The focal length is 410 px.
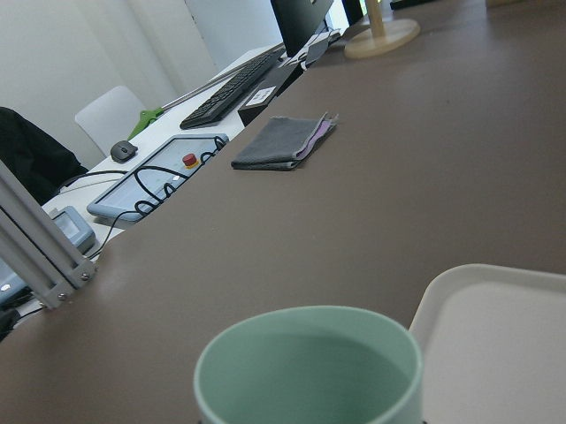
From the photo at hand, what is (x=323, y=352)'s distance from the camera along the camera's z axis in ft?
0.53

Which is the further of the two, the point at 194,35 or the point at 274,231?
the point at 194,35

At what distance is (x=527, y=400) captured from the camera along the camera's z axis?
0.23m

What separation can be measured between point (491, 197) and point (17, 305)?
760mm

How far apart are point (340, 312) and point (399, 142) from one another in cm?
38.2

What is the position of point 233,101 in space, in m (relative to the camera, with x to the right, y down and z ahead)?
(-0.147, -0.331, 1.198)

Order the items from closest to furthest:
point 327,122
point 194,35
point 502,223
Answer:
1. point 502,223
2. point 327,122
3. point 194,35

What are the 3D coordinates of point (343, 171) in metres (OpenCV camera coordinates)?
(0.072, -0.052, 0.496)

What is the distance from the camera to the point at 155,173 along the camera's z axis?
921 mm

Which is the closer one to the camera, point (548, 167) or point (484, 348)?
point (484, 348)

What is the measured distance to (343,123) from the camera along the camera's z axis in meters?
0.60

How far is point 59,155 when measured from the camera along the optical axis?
144.0cm

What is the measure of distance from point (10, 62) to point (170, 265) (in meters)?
2.25

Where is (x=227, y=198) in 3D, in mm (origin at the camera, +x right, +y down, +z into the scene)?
(-74, -22, 549)

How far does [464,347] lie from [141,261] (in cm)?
37.6

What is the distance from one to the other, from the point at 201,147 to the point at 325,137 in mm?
429

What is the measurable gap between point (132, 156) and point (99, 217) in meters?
0.31

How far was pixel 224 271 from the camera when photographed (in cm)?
42.9

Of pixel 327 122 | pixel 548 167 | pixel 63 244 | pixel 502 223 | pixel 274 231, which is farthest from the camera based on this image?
pixel 327 122

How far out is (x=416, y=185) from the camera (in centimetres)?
42.3

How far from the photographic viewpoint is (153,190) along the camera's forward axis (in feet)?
2.80

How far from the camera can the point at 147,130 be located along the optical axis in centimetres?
132.9

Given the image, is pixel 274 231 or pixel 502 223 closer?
pixel 502 223
